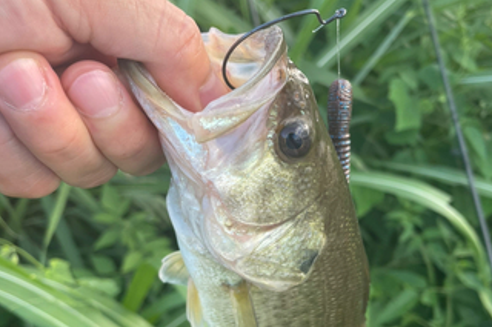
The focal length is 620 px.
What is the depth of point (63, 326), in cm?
36.2
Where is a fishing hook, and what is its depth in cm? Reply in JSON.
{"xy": [275, 22], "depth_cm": 25.9}
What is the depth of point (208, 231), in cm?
29.2
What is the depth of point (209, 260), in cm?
30.3
